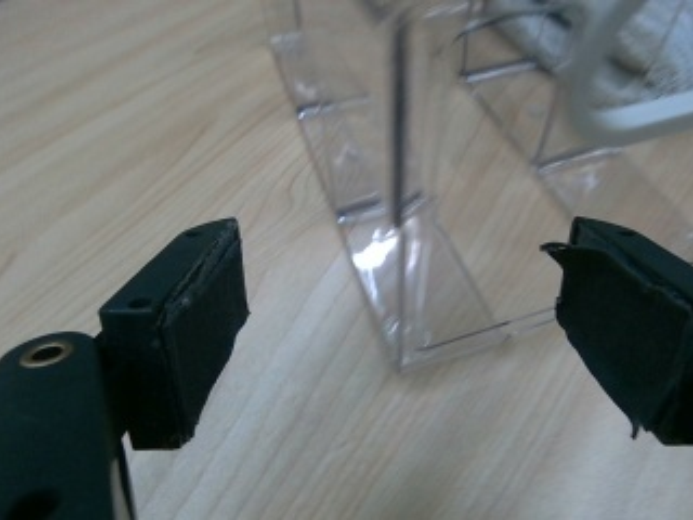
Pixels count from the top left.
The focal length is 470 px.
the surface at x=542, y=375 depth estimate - 6.3 inches
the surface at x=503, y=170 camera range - 8.7 inches
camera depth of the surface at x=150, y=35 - 12.6 inches
